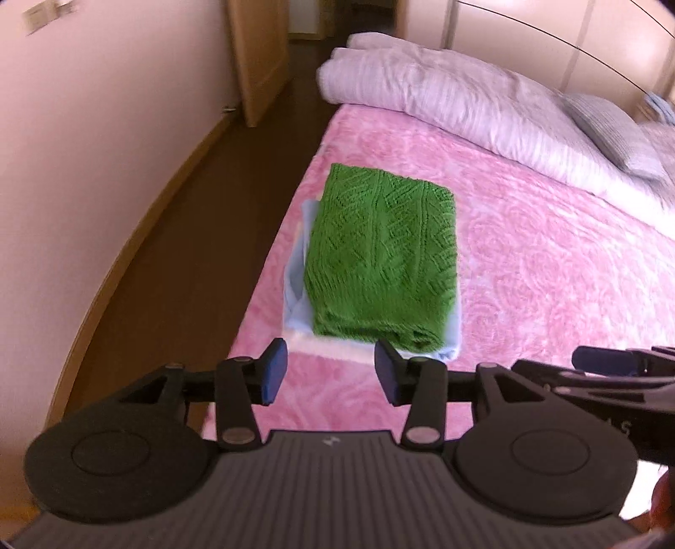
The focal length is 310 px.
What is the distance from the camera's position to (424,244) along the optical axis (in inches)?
16.02

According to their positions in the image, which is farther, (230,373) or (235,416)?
(230,373)

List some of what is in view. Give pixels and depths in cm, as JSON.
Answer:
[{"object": "light blue folded garment", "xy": [295, 291], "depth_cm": 39.4}, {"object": "bed", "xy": [548, 274], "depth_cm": 52.8}, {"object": "folded green sweater", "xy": [379, 257], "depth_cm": 38.2}]

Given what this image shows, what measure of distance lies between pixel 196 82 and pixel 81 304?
3.923ft

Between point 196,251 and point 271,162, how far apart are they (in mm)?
639

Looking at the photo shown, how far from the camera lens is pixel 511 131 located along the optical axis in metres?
0.655

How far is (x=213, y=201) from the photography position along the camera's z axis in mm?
1433

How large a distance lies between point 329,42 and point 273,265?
3.210 m

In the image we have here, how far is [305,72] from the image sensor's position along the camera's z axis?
2.212 meters

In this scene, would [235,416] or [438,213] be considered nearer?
[235,416]

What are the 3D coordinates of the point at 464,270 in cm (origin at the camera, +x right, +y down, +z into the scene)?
(23.4, -0.3, 52.0)

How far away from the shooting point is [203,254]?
4.157 feet

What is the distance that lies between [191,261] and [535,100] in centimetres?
148.5

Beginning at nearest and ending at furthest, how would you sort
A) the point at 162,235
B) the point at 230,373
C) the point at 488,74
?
the point at 230,373 → the point at 488,74 → the point at 162,235

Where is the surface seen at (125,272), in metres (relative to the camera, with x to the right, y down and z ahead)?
(-0.909, 0.003, 1.192)

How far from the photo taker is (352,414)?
0.398 meters

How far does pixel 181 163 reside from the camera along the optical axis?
1451 millimetres

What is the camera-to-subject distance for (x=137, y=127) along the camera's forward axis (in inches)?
40.97
